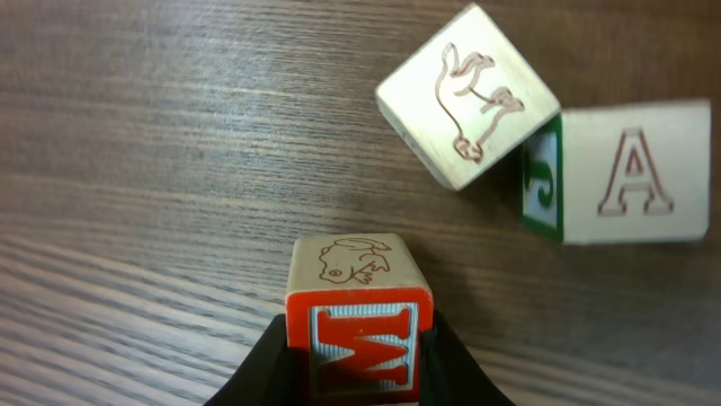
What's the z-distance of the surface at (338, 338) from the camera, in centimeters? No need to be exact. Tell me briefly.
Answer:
Along the camera's viewing axis, the surface at (338, 338) is 8 centimeters out.
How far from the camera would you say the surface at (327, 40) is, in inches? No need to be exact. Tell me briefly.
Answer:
Along the camera's viewing axis, the surface at (327, 40) is 4 inches out.
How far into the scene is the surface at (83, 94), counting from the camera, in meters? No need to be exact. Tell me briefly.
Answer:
Looking through the camera, the surface at (83, 94) is about 0.12 meters away.
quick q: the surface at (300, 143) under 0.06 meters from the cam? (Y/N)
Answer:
N
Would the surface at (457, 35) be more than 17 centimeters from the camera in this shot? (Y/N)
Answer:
N
